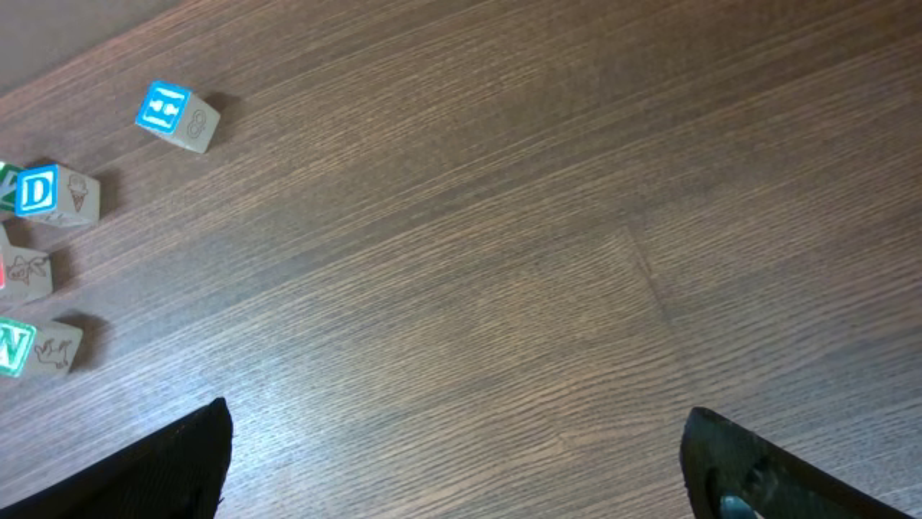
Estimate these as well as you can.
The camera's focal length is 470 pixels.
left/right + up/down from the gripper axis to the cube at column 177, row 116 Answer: 17.3cm left / 3.2cm up.
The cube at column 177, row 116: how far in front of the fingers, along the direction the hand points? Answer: 22.3cm.
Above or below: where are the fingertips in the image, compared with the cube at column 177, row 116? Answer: Below.
